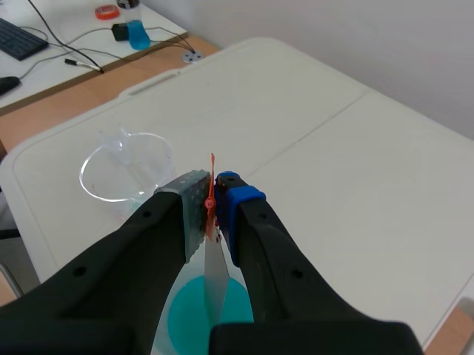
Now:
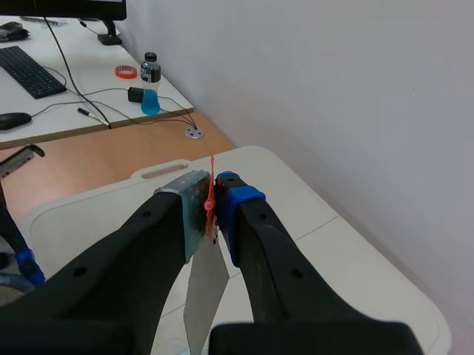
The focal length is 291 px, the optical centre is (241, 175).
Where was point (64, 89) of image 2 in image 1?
[47, 44]
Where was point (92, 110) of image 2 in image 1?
[80, 58]
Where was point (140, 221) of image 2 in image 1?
on the gripper
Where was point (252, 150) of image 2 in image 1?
[253, 42]
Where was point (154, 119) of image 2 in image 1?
[147, 52]
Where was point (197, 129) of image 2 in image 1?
[195, 53]
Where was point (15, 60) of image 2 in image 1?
out of view
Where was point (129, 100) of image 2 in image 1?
[116, 39]
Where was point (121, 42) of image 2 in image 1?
out of view
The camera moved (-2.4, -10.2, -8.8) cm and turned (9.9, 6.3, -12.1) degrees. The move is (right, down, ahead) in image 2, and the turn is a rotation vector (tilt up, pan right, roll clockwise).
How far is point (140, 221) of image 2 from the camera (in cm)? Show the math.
Match in image 1: it moves with the camera, so can't triangulate
Depth by eye ≈ 8.4 cm
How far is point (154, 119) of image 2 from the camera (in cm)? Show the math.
Match in image 1: (147, 52)
Lens distortion: small
Corrected for the turn = (147, 52) rotated by (-9.9, -6.3, 12.1) degrees = (140, 85)
Parallax in y = 85 - 119 = -34 px
Pixels from centre = 85 - 175 = -90 px
Depth = (focal length · move down - pixels from centre · move ahead) / parallax = (291 · (-10.2) - (-90) · (-8.8)) / (-34) = (-2968.2 - 792) / (-34) = -3760.2 / (-34) = 110.6 cm
